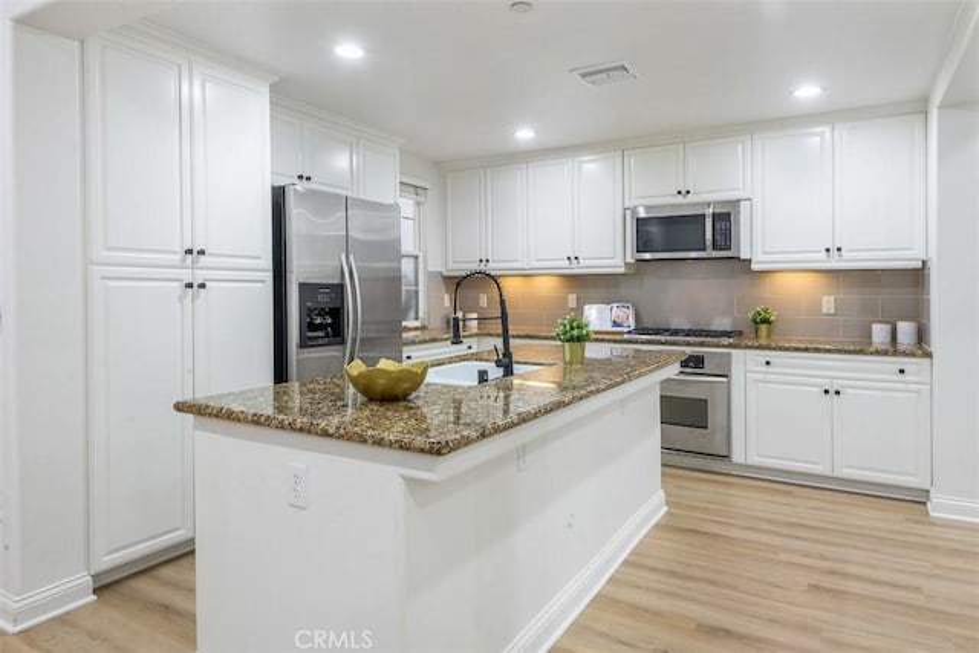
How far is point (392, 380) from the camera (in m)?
1.922
